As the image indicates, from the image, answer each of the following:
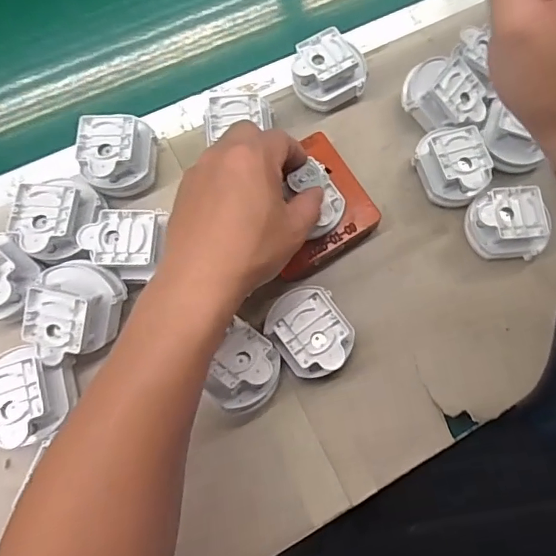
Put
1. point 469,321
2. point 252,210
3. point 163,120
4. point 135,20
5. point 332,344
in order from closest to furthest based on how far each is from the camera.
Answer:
point 252,210
point 332,344
point 469,321
point 163,120
point 135,20

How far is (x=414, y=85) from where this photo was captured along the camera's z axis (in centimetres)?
41.0

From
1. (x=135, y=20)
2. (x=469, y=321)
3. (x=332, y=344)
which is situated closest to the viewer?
(x=332, y=344)

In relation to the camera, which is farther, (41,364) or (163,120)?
(163,120)

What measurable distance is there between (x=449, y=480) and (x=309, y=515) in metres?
0.122

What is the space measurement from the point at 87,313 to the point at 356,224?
0.711 feet

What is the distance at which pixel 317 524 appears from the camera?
0.370 m

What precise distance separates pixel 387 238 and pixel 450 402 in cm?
15.1

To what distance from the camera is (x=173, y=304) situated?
272 millimetres

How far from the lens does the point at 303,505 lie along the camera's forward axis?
14.63 inches

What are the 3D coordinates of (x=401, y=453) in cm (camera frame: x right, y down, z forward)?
(10.3, 14.0, 38.8)

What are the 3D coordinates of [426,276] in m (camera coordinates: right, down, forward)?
(0.139, -0.002, 0.425)

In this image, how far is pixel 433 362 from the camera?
0.407 metres

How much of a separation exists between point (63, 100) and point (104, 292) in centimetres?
21.2

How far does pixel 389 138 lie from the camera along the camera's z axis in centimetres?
43.8

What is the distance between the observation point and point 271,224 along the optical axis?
0.948 ft

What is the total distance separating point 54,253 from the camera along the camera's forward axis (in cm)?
41.6

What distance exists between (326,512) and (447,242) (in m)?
0.242

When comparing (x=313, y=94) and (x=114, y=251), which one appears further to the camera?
(x=313, y=94)

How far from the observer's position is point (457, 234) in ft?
1.364

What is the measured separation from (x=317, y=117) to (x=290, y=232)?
202 mm

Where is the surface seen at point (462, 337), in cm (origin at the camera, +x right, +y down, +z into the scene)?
(16.5, 5.1, 40.7)
